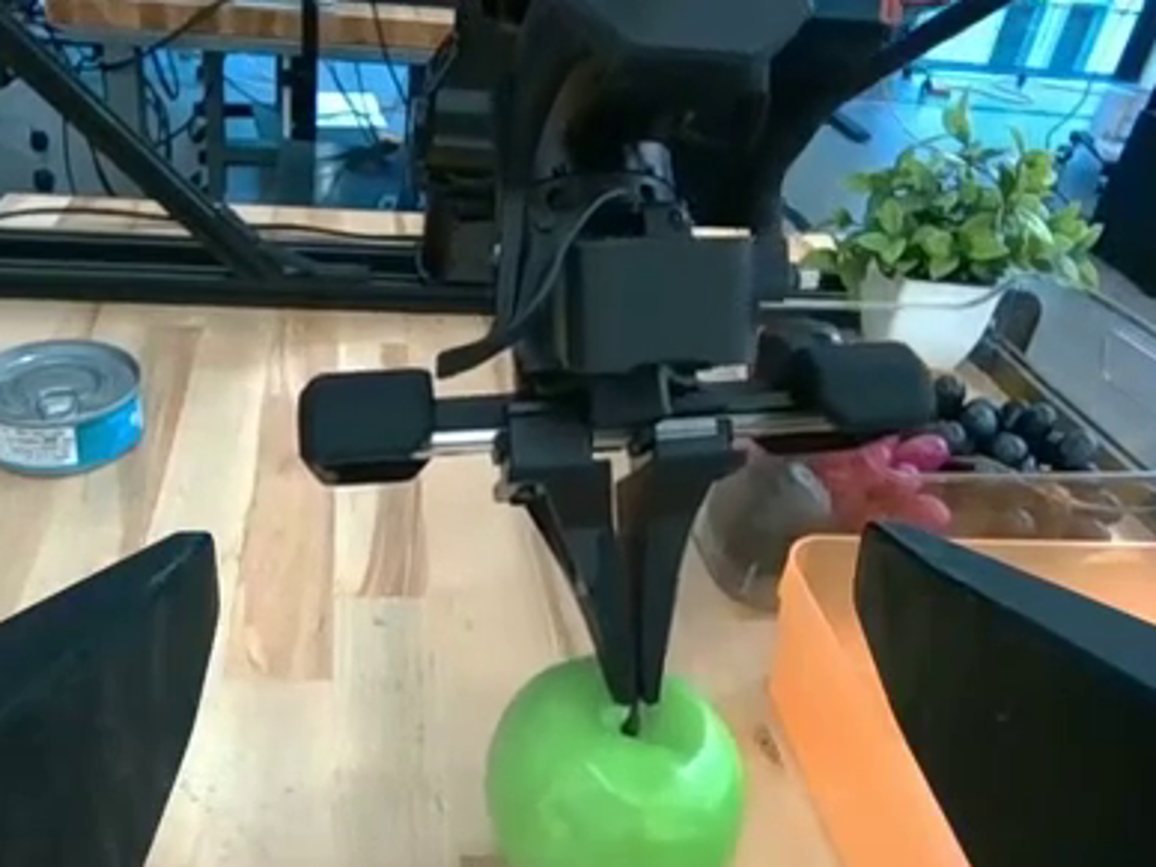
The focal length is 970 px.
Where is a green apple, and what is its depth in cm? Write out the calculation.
Location: (615, 794)
Edges: (487, 769), (738, 834)
Size in pixels = √((738 - 487)² + (834 - 769)²) = 259 px
Actual size ≈ 7.9 cm
Depth = focal length · actual size / size in pixels = 970 · 7.9 / 259 = 29.6 cm
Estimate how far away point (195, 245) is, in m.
0.69
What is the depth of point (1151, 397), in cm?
51.1
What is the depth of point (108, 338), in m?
0.61
